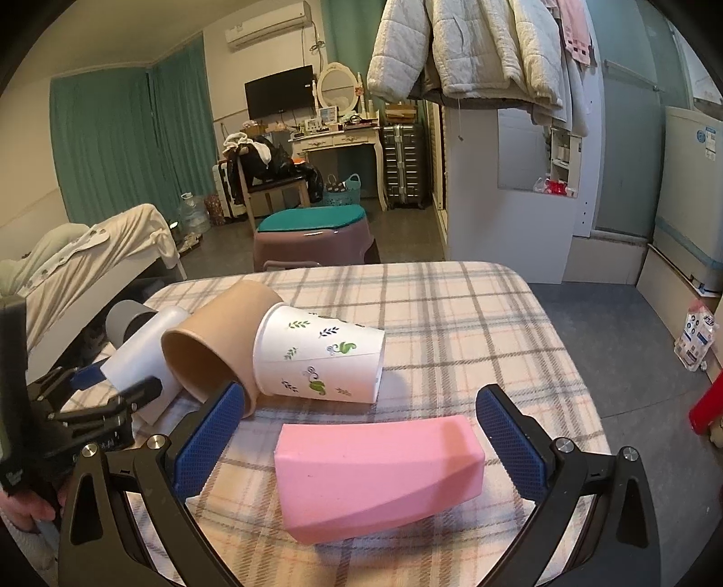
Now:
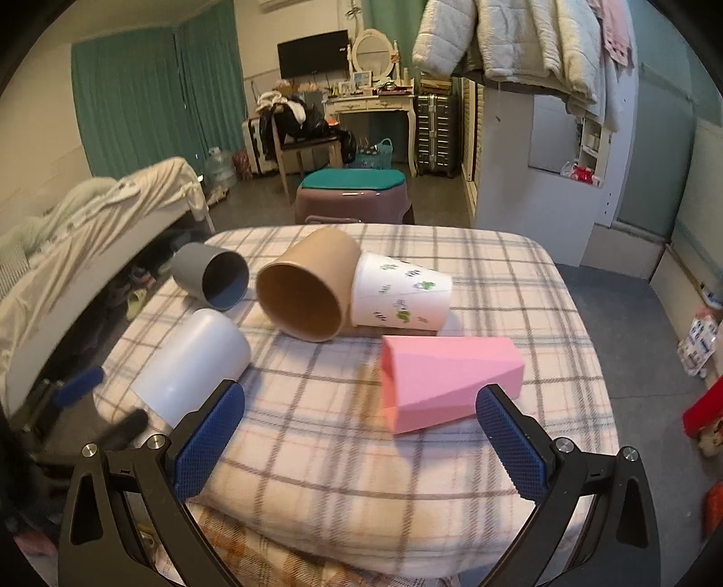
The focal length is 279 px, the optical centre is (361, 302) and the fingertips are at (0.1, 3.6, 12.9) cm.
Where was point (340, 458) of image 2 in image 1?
[252, 559]
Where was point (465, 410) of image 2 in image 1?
[393, 524]
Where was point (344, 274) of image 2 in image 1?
[246, 340]
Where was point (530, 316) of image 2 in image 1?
[502, 366]
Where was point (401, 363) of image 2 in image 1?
[290, 474]
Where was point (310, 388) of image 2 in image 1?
[224, 474]
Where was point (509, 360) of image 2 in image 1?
[456, 455]
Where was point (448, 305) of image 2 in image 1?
[377, 369]
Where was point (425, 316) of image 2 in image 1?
[345, 387]
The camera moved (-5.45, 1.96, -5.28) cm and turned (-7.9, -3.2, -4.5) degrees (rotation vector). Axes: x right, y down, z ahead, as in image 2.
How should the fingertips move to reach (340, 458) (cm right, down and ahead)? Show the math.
In image 1: (252, 559)
Lens distortion: too large to triangulate
Depth by eye ≈ 17.9 cm
Right of the camera ≈ -1.6 cm
Down from the camera ≈ 11.3 cm
From the fingertips = (right, down, depth) - fingertips = (-1.6, 11.3, 17.9) - (0.1, 3.6, 12.9) = (-1.7, 7.7, 5.0) cm
Would closing now pinch that exact spot? no
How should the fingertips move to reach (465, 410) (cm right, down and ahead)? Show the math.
In image 1: (393, 524)
Lens distortion: too large to triangulate
Depth by eye ≈ 16.7 cm
Right of the camera ≈ 6.9 cm
Down from the camera ≈ 7.1 cm
From the fingertips = (right, down, depth) - fingertips = (6.9, 7.1, 16.7) - (0.1, 3.6, 12.9) = (6.8, 3.5, 3.8) cm
Would closing now pinch that exact spot? no
